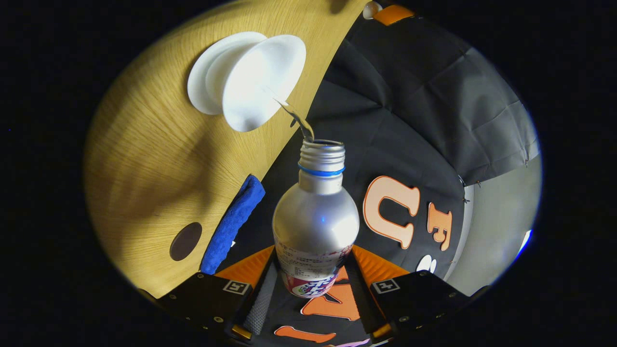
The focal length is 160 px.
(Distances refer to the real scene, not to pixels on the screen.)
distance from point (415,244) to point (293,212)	70 cm
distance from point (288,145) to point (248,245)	42 cm
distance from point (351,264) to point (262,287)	7 cm
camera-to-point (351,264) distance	10 cm
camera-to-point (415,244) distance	50 cm
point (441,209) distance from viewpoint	61 cm
